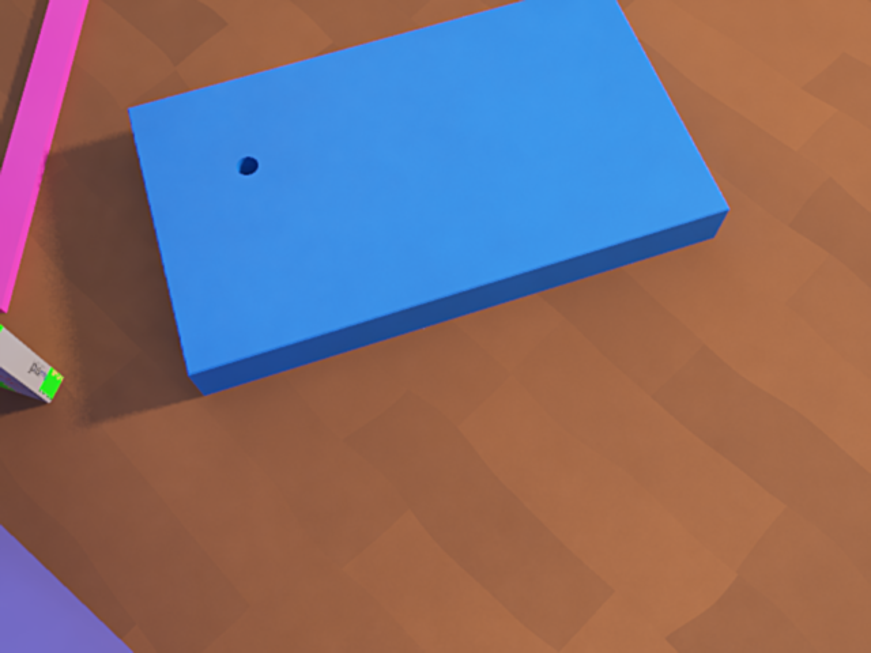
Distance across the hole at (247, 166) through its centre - 0.7 centimeters
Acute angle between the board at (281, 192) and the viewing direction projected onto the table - 75°
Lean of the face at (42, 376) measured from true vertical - 0°
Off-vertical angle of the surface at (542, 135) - 90°
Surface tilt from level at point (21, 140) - 0°
